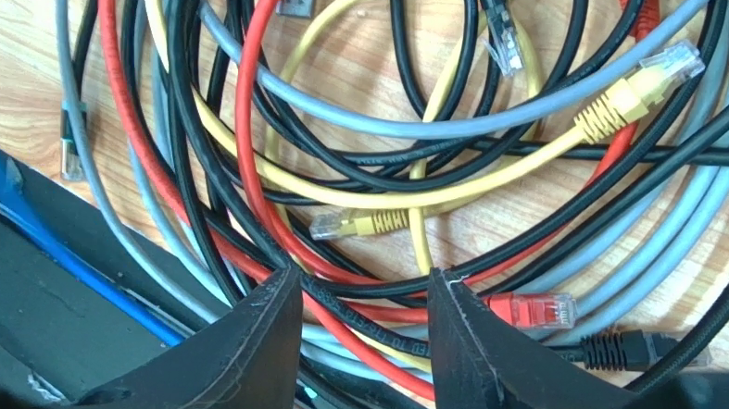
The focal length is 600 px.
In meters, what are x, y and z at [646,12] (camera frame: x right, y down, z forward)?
(0.103, -0.070, 0.218)

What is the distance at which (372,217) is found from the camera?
25.0 centimetres

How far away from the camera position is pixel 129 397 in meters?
0.07

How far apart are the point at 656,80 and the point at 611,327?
93 millimetres

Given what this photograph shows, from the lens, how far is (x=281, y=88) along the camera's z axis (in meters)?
0.22

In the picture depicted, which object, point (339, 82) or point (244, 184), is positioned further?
point (339, 82)

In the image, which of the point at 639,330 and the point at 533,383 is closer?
the point at 533,383

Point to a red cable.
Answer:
[243,118]

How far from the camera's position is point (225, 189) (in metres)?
0.26

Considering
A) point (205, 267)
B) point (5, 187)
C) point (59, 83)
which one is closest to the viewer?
point (205, 267)

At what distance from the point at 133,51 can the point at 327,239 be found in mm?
144

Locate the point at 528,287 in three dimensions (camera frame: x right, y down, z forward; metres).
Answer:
(0.063, 0.032, 0.230)

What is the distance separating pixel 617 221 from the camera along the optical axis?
0.22 meters

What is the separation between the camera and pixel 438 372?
11.8 centimetres

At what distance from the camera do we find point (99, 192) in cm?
30.7

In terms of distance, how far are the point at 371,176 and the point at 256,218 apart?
0.175 feet

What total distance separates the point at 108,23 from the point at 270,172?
0.379 ft

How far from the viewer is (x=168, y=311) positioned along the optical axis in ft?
1.04
